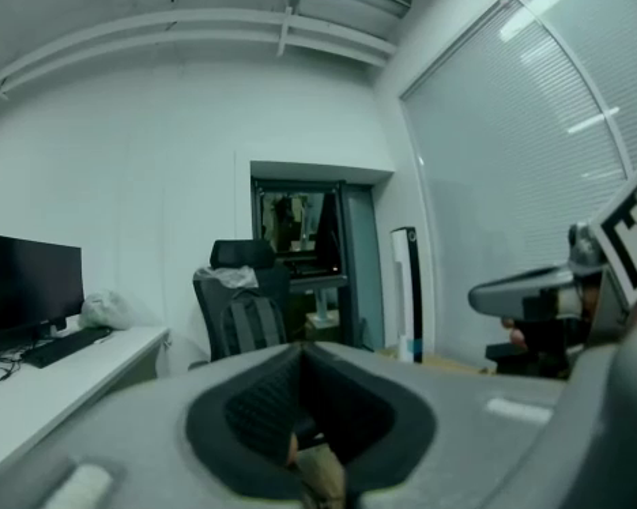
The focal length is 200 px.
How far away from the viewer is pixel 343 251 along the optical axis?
168.3 cm

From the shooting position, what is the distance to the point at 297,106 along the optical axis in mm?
1371

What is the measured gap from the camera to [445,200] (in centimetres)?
127.6

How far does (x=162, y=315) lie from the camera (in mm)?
993

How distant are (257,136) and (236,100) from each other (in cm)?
38.0

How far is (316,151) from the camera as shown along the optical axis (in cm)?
138.1

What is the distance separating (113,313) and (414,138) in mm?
2292

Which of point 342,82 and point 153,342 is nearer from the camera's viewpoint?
point 153,342

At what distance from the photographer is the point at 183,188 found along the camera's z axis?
1070 millimetres

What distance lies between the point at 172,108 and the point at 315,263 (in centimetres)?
172.8

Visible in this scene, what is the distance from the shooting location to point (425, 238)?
1.408 metres

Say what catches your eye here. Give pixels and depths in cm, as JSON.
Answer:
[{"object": "backpack", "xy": [247, 323], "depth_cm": 82.4}]

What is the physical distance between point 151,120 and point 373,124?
1776mm

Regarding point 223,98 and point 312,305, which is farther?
point 312,305

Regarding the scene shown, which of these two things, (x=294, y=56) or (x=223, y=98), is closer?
(x=223, y=98)

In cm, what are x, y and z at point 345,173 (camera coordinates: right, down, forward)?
(22.1, -64.5, 158.1)

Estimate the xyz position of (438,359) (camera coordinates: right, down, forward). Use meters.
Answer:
(0.782, 0.675, 1.177)

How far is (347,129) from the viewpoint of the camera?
4.930ft
